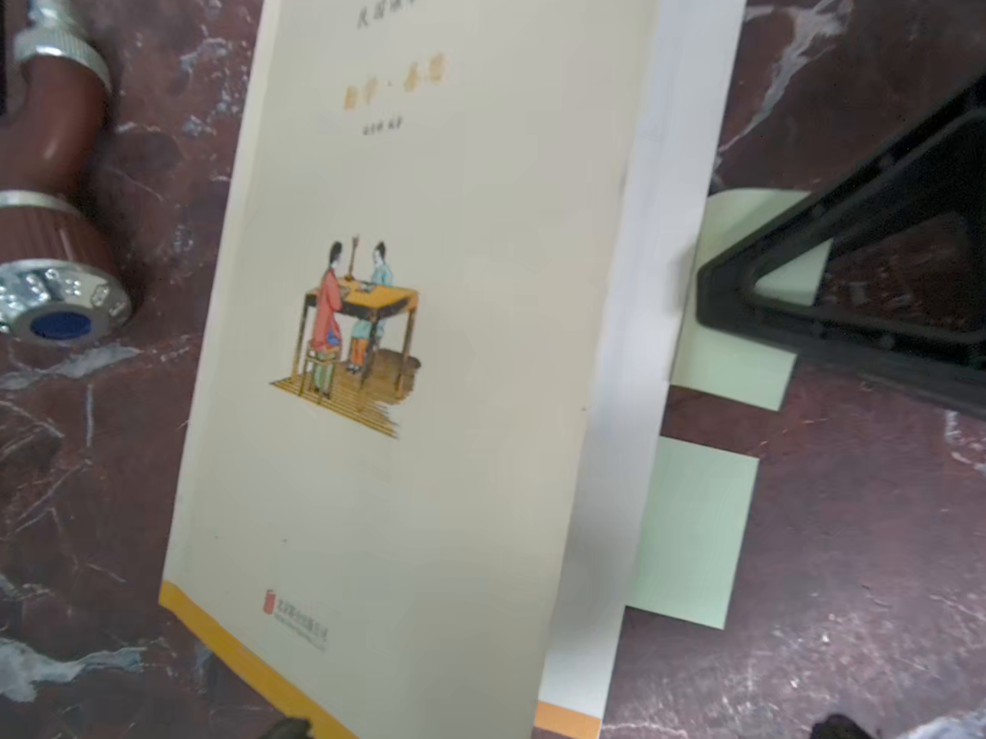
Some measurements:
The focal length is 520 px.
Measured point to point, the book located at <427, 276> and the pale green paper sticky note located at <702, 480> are 9.8 centimetres apart.
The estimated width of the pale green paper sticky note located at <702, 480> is 3.1 centimetres.
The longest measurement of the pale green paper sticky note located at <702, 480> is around 5.1 centimetres.
